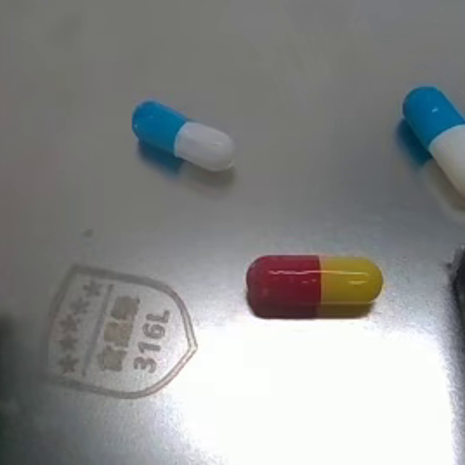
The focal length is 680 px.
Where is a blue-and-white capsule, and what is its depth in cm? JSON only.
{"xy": [162, 127], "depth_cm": 11.9}
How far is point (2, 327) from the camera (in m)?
0.11
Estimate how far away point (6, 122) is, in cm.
13.5
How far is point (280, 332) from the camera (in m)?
0.11
